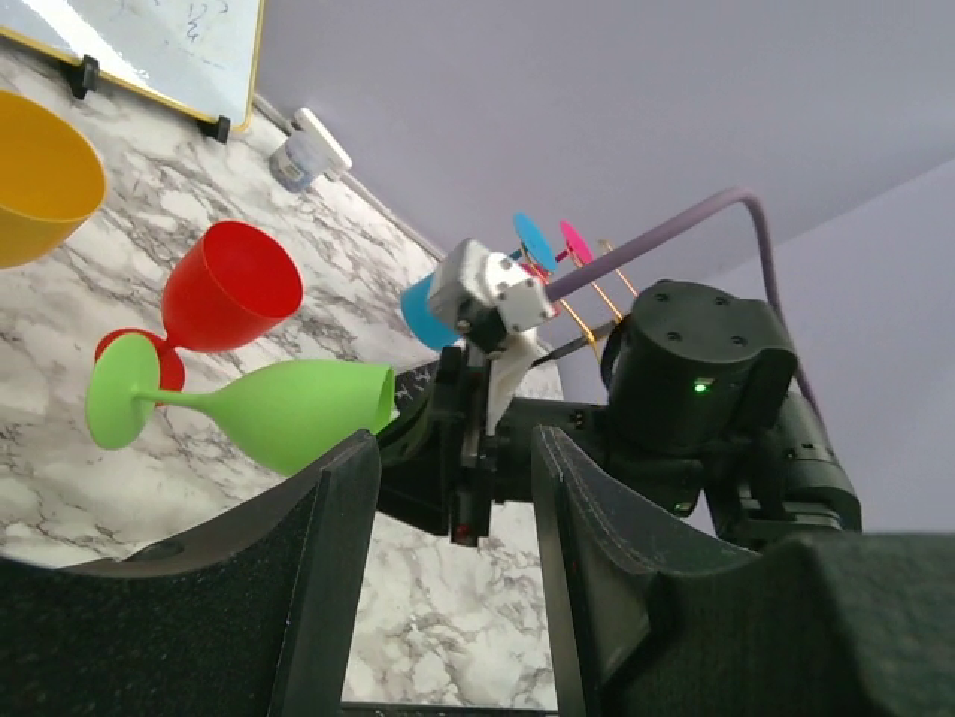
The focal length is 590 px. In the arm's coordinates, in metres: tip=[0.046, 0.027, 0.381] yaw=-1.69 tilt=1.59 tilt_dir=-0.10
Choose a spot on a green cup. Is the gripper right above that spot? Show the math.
Green cup: at (287, 411)
Where the gripper would land: left of the picture
Gap right in the picture: about 0.049 m
Gap up in the picture: about 0.120 m
Picture right, in the arm's axes = (cos(yaw), sin(yaw)) = (cos(-1.69), sin(-1.69)) = (-0.119, -0.993)
Picture up, in the arm's axes = (-sin(yaw), cos(yaw)) = (0.993, -0.119)
Move = gap right * picture right + gap up * picture up = 0.049 * (-0.119, -0.993) + 0.120 * (0.993, -0.119) = (0.113, -0.063) m
Target = tip + move = (0.046, 0.027) + (0.113, -0.063) = (0.159, -0.036) m
Distance to move = sqrt(0.113^2 + (-0.063)^2) = 0.129 m
Lined up (within 0.02 m)? 0.129 >= 0.02, so no
